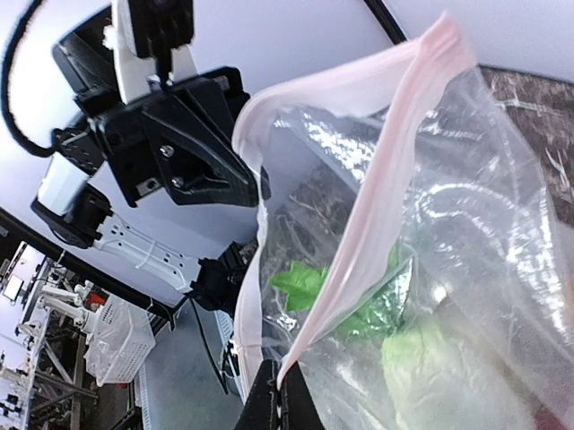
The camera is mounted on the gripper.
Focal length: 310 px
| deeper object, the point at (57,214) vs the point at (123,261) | the point at (123,261) |
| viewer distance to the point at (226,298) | 57.5 centimeters |
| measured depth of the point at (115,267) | 71.7 centimeters |
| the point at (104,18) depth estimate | 16.3 centimeters |
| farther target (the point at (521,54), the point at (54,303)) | the point at (54,303) |
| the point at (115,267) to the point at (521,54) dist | 106.1 centimeters |
